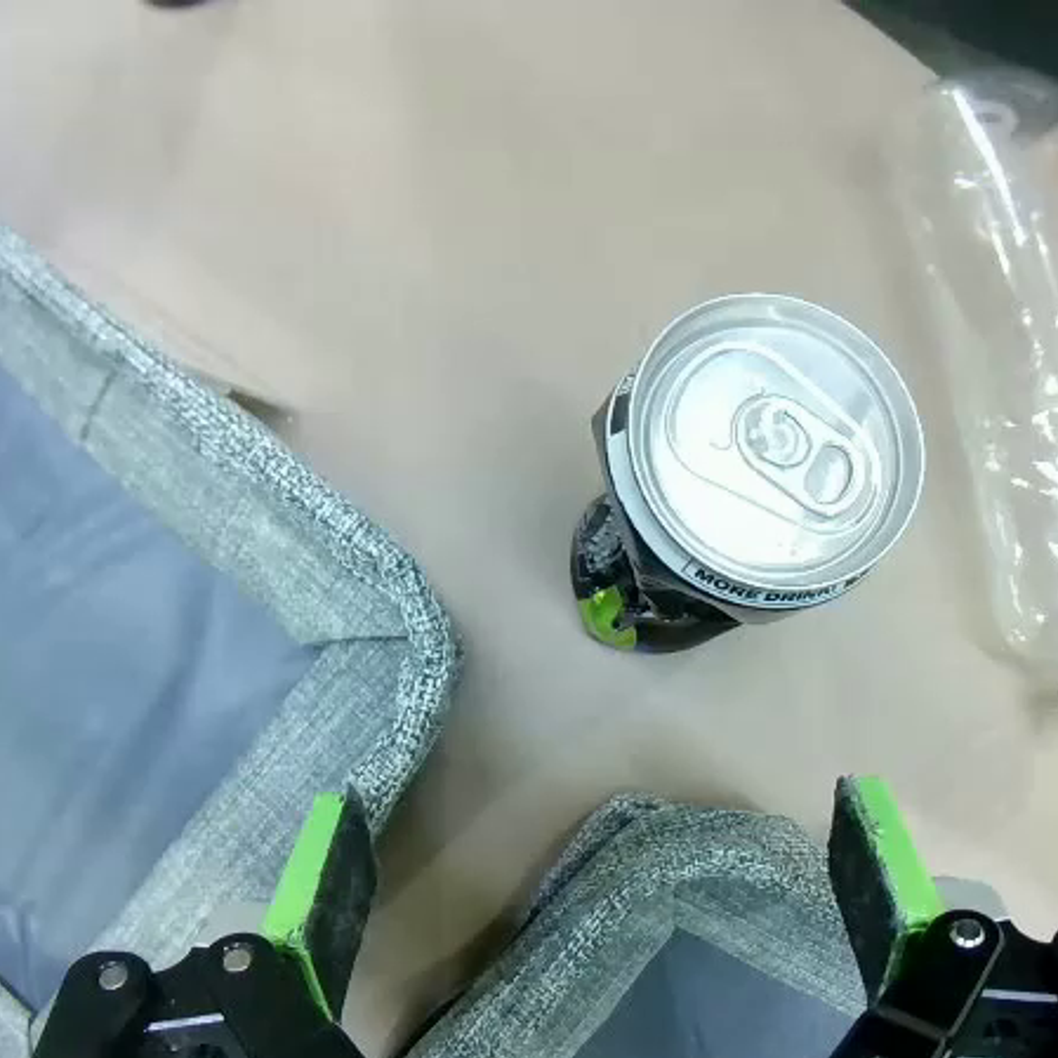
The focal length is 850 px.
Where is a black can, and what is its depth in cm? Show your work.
Pixel: (766, 470)
Endpoints: (684, 314), (782, 617)
Size in the image = sqrt((782 - 684)**2 + (617 - 314)**2) = 318 px
Real size ~ 5.5 cm
Depth = focal length * real size / size in the image = 850 * 5.5 / 318 = 14.7 cm
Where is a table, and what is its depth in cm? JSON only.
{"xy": [413, 213], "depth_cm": 27.0}
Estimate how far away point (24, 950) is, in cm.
21.1
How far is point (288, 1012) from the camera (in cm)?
8.4
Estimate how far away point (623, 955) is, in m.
0.237
